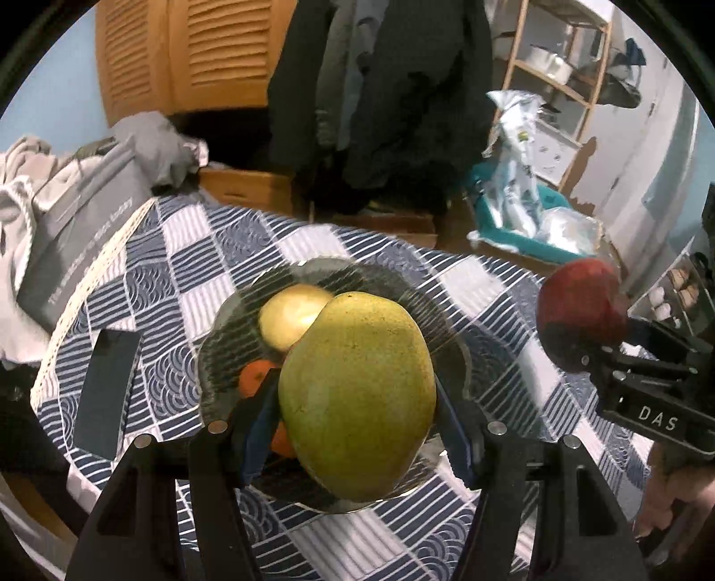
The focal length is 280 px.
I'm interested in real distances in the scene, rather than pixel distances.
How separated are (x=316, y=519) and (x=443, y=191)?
0.684m

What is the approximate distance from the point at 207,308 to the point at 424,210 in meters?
0.664

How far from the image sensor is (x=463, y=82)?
383mm

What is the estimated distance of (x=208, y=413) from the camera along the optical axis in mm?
198

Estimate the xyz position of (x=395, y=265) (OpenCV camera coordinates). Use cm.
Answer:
(4.9, -4.4, 33.6)

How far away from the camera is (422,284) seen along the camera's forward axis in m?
0.322

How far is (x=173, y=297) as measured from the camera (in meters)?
0.288

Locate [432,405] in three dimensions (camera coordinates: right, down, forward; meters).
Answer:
(0.027, 0.037, 0.089)

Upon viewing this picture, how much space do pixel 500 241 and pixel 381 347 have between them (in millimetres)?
501

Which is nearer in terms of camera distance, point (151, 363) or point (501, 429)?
point (501, 429)

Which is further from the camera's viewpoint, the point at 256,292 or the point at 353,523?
the point at 256,292

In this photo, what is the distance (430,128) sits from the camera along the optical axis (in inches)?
19.79

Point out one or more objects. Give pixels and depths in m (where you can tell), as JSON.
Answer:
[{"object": "dark glass bowl", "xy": [447, 331]}, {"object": "dark phone", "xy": [107, 389]}, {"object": "big green-yellow mango", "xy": [357, 393], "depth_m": 0.078}, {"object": "yellow apple", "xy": [290, 315], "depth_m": 0.236}]

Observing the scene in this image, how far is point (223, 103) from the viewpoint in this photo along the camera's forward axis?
1.662 feet

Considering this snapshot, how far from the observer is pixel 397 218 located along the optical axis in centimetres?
76.4

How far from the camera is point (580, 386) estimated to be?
11.12 inches

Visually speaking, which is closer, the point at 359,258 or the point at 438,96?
the point at 359,258

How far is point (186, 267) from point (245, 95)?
0.492m
